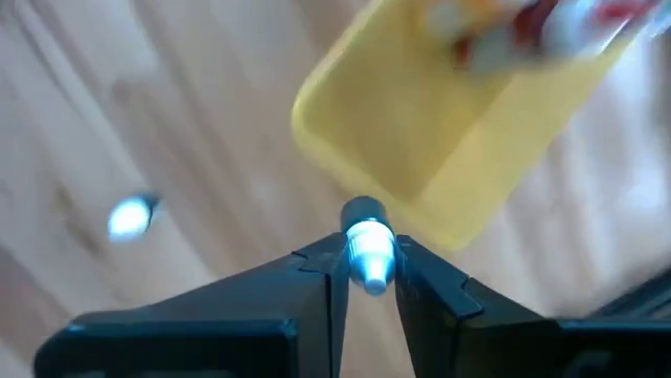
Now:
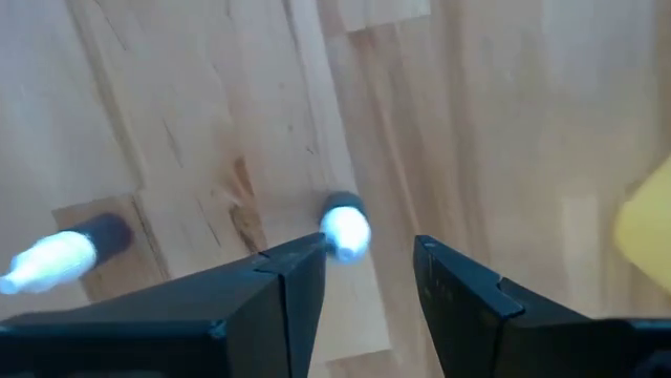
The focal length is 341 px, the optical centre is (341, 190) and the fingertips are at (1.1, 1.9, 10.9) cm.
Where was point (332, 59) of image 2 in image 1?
[106, 111]
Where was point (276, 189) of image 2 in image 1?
[95, 194]
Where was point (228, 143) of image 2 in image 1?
[49, 178]
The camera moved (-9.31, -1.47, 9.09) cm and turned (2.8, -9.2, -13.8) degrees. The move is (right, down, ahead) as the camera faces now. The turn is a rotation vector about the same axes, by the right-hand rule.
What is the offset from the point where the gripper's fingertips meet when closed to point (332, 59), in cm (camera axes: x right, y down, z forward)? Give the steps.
Match in image 1: (106, 111)
Lens distortion: small
With the camera's turn undone = (106, 111) rotated by (-2.8, 9.2, 13.8) degrees = (202, 92)
Disparity in x = 202 − 332 = -130 px
Pixels from centre = 202 − 341 = -139 px
Depth = (focal length × move right − pixels from centre × move ahead) ÷ disparity = (341 × (-9.31) − (-139) × 9.09) ÷ (-130) = (-3174.71 − (-1263.51)) ÷ (-130) = -1911.2 ÷ (-130) = 14.7 cm
Right of the camera = (x − centre x) × depth ÷ focal length = (332 − 341) × 14.7 ÷ 341 = -0.4 cm
Down from the camera = (y − centre y) × depth ÷ focal length = (59 − 190) × 14.7 ÷ 341 = -5.6 cm
From the fingertips = (right, down, depth) − fingertips = (-0.4, -5.6, 14.7) − (1.1, 1.9, 10.9) = (-1.5, -7.5, 3.8) cm
Between the fingers? no
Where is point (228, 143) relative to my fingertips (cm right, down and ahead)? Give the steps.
Match in image 1: (49, 178)
Lens distortion: small
With the camera's turn undone = (49, 178) rotated by (-2.8, 9.2, 13.8) degrees = (141, 140)
Disparity in x = 141 − 228 = -87 px
Pixels from centre = 141 − 341 = -200 px
Depth = (focal length × move right − pixels from centre × move ahead) ÷ disparity = (341 × (-9.31) − (-200) × 9.09) ÷ (-87) = (-3174.71 − (-1818)) ÷ (-87) = -1356.71 ÷ (-87) = 15.6 cm
Right of the camera = (x − centre x) × depth ÷ focal length = (228 − 341) × 15.6 ÷ 341 = -5.2 cm
Down from the camera = (y − centre y) × depth ÷ focal length = (143 − 190) × 15.6 ÷ 341 = -2.2 cm
From the fingertips = (right, down, depth) − fingertips = (-5.2, -2.2, 15.6) − (1.1, 1.9, 10.9) = (-6.3, -4.1, 4.7) cm
Between the fingers? no
